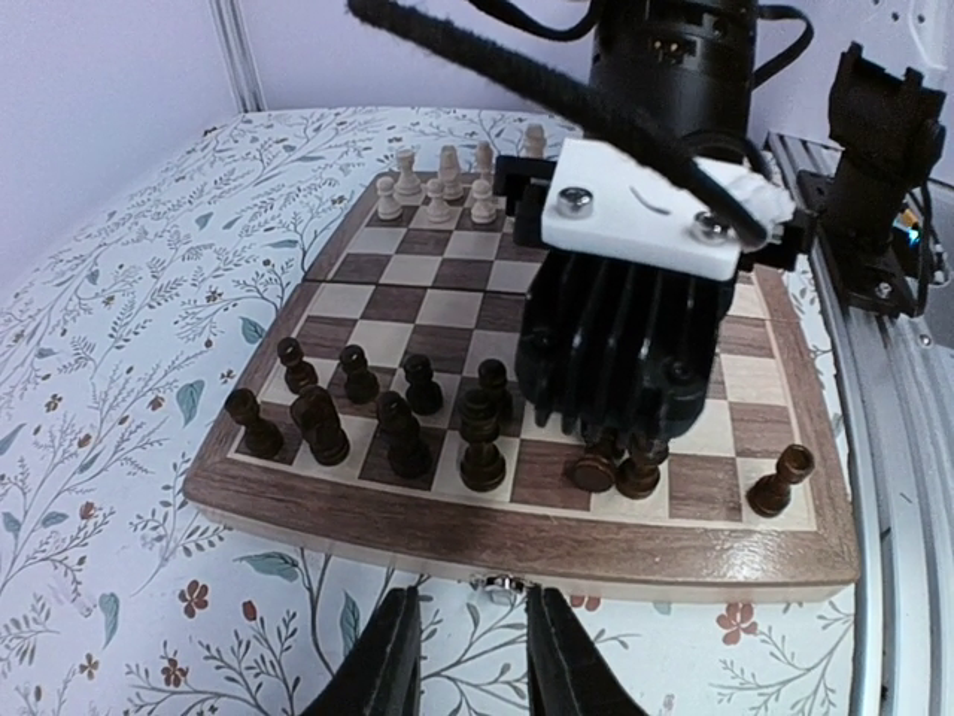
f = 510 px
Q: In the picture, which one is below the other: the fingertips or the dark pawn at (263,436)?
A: The fingertips
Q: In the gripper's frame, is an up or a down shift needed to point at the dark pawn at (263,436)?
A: Down
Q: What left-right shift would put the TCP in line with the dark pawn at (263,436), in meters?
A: Left by 0.089m
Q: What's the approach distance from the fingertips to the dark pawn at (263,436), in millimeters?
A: 102mm
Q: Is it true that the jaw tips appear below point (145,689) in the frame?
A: No
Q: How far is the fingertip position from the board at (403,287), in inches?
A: 8.1in
